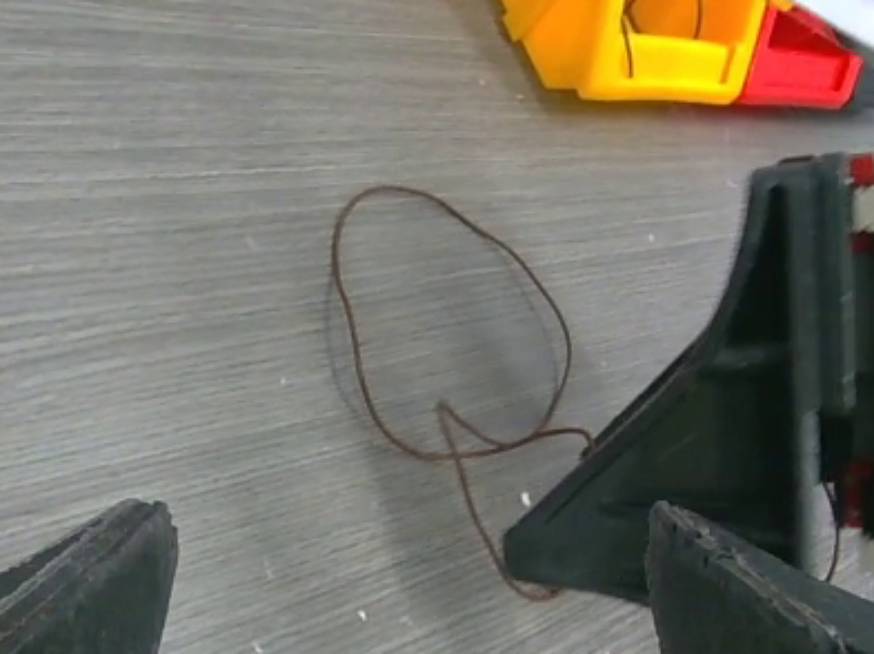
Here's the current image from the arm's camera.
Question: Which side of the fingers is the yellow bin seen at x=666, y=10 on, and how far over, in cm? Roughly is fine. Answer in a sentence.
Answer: The sideways correction needed to align the end effector with the yellow bin seen at x=666, y=10 is 13 cm to the right.

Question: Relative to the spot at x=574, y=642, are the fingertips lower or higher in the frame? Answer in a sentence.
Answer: In the frame, the fingertips appear higher than the spot at x=574, y=642.

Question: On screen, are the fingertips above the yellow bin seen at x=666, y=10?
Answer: No.

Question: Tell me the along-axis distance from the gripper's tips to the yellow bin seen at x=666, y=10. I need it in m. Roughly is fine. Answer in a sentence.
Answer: Depth-wise, along the approach, the yellow bin seen at x=666, y=10 lies in front of the fingers by 0.39 m.

